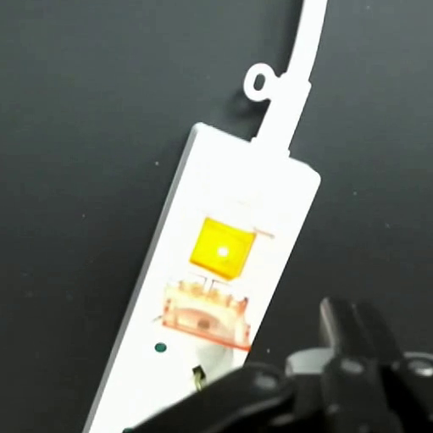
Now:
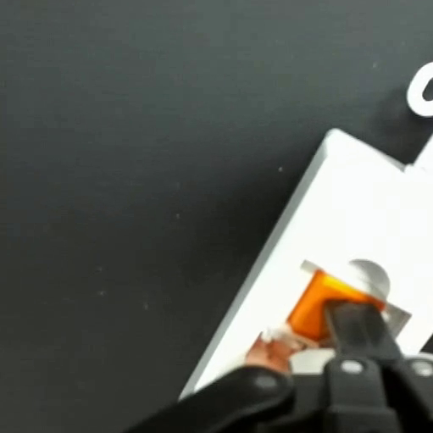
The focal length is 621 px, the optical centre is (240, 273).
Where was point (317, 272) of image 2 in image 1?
[205, 221]
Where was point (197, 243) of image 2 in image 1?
[104, 234]
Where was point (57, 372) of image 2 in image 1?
out of view
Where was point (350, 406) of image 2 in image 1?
on the gripper
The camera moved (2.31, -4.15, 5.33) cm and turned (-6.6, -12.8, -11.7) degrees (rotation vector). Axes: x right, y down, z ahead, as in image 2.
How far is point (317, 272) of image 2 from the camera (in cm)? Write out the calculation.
In image 1: (205, 221)
Lens distortion: small
Without the rotation = (205, 221) rotated by (6.6, 12.8, 11.7) degrees = (364, 155)
Parallax in y = 155 - 272 = -117 px
Pixels from centre = 155 - 273 = -118 px
Depth = (focal length × move down - pixels from centre × move ahead) / parallax = (621 × (-4.15) - (-118) × 5.33) / (-117) = (-2577.15 - (-628.94)) / (-117) = -1948.21 / (-117) = 16.7 cm
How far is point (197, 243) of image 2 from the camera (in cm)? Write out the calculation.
In image 1: (104, 234)
Lens distortion: small
Without the rotation = (104, 234) rotated by (6.6, 12.8, 11.7) degrees = (261, 150)
Parallax in y = 150 - 243 = -93 px
Pixels from centre = 150 - 273 = -123 px
Depth = (focal length × move down - pixels from centre × move ahead) / parallax = (621 × (-4.15) - (-123) × 5.33) / (-93) = (-2577.15 - (-655.59)) / (-93) = -1921.56 / (-93) = 20.7 cm
